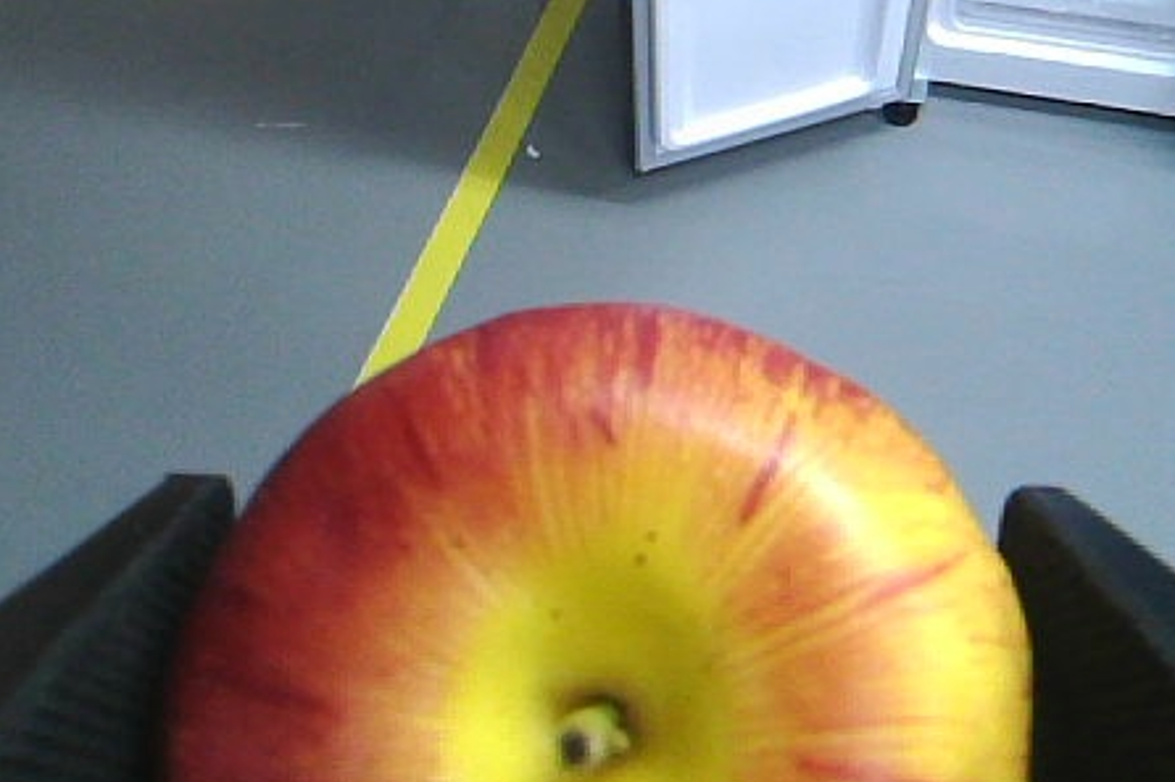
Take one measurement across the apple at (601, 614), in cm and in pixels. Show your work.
Actual size ≈ 6.5 cm
Edges: (191, 614), (1020, 614)
Apparent size = 1020 - 191 = 829 px
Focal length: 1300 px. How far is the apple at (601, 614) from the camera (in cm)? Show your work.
Distance = focal length × actual size / apparent size = 1300 × 6.5 / 829 = 10.2 cm
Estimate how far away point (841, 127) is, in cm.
173.0
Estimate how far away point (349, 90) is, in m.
1.840
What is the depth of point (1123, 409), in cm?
141.8
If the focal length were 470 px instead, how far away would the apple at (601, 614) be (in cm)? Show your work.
Distance = focal length × actual size / apparent size = 470 × 6.5 / 829 = 3.7 cm
